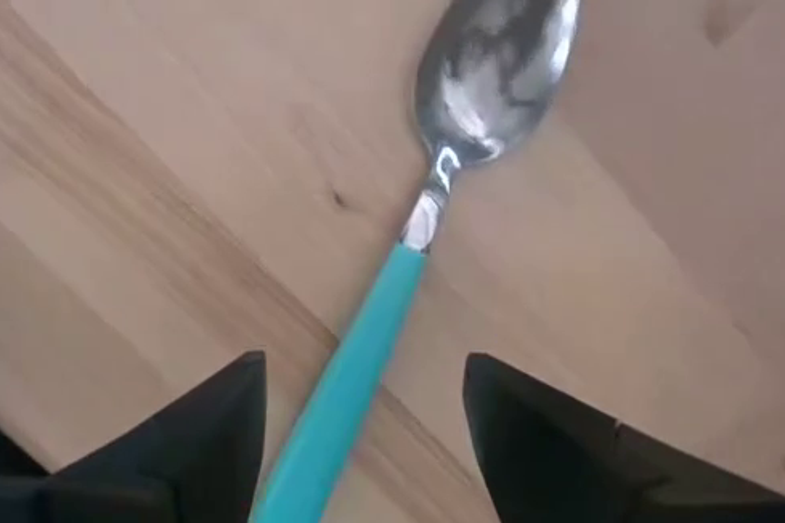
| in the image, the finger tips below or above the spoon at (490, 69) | below |
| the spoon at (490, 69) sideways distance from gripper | 40 millimeters right |
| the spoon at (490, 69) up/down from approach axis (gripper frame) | 61 millimeters up |
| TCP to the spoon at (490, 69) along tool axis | 68 millimeters |
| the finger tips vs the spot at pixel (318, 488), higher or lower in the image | higher |
